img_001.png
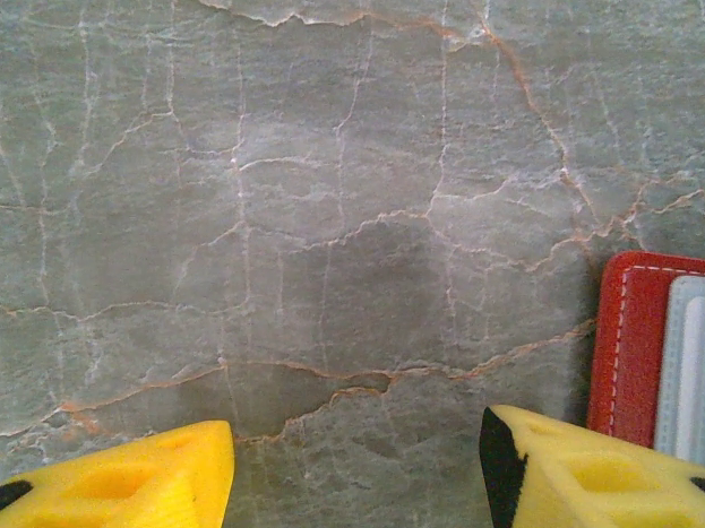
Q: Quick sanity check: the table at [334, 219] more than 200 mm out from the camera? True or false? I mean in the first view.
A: False.
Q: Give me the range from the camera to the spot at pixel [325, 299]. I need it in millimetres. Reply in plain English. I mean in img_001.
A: The camera is 98 mm from the spot at pixel [325, 299].
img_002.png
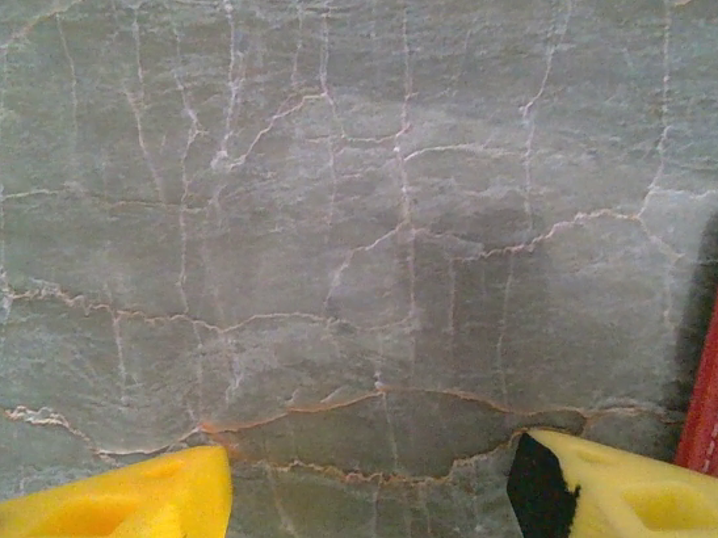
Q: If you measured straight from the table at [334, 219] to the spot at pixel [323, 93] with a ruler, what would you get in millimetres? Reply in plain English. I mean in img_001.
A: approx 28 mm
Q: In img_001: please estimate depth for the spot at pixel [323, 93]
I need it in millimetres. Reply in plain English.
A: I'd estimate 99 mm.
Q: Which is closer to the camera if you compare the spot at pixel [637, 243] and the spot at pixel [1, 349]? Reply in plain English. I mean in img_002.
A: The spot at pixel [637, 243], I think.
